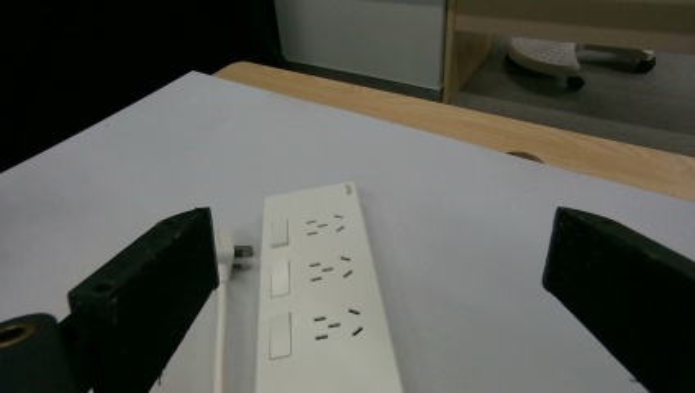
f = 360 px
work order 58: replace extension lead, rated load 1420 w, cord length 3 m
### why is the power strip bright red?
it isn't red, the power strip is white.

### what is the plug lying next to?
the plug is lying to the left of the power strip.

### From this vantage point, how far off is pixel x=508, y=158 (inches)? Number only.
14.3

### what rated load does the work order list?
1420 w

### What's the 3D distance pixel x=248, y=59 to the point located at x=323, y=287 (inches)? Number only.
52.7

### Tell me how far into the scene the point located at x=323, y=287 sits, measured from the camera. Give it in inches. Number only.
9.9

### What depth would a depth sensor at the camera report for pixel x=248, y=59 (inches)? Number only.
54.7

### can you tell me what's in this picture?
a white power strip and a plug with a cord sit on a pale tabletop between two dark gripper fingers, with a wooden edge and part of a wheeled chair base in the background.

